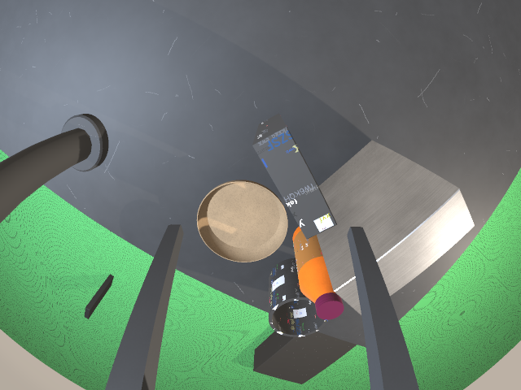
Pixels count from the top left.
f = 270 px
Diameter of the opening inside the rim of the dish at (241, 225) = 13 cm
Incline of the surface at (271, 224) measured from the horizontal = 0 degrees
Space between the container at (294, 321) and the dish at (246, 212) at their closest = 4 cm
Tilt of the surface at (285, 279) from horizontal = 89 degrees
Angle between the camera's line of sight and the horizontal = 68 degrees
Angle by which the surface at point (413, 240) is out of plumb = 90 degrees
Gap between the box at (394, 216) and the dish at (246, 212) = 3 cm
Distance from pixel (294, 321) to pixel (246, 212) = 19 cm
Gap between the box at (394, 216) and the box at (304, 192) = 2 cm
